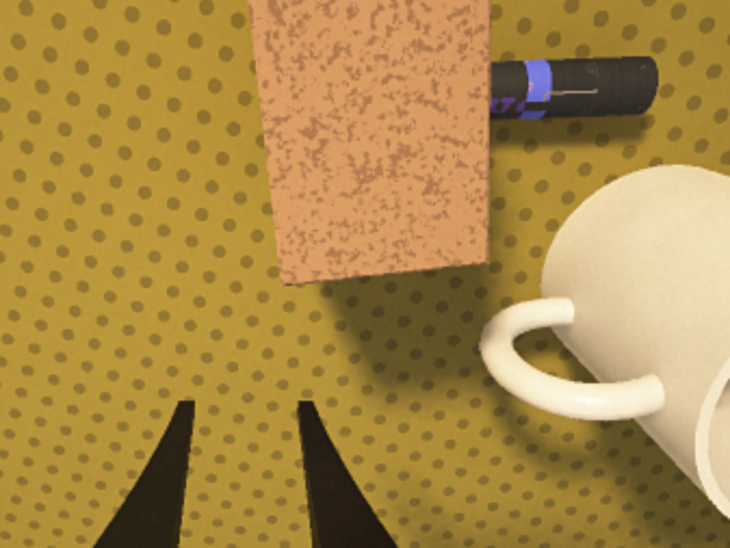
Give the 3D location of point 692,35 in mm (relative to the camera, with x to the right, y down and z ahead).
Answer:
(105, -77, 243)

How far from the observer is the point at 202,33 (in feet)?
0.72

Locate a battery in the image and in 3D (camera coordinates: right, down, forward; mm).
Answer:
(572, 87), at (63, -58, 224)

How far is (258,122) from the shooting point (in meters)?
0.23

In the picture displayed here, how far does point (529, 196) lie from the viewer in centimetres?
25.4

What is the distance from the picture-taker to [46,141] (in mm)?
222

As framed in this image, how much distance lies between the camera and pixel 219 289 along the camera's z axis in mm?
249

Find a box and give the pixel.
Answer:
(375, 89)

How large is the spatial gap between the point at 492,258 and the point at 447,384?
5.5 centimetres

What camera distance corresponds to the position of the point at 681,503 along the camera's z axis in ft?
1.03

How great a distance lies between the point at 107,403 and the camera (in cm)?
25.9

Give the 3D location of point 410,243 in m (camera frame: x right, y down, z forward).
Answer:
(0.010, -0.007, 0.155)

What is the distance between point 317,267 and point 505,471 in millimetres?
181

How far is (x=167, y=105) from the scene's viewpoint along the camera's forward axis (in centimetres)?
22.4
